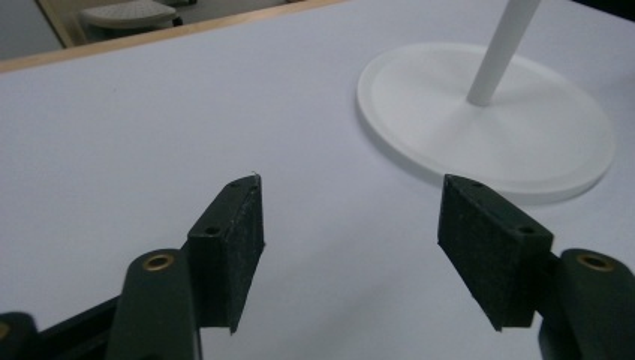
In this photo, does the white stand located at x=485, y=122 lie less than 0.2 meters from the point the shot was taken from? nope
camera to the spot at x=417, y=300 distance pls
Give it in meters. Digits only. 0.17
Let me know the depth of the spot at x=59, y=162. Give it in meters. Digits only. 0.23
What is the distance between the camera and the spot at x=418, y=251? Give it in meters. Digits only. 0.19
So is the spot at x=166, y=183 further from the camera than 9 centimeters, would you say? yep
